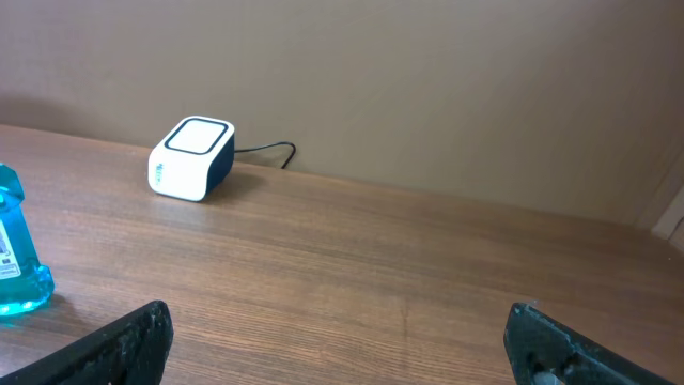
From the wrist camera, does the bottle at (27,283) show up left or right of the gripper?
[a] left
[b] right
a

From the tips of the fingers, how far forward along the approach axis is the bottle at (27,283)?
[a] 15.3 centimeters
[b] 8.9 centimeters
a

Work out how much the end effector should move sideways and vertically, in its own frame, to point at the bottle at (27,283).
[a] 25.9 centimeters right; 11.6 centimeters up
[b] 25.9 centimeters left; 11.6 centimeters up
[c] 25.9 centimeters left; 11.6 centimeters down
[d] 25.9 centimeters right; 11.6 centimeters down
c

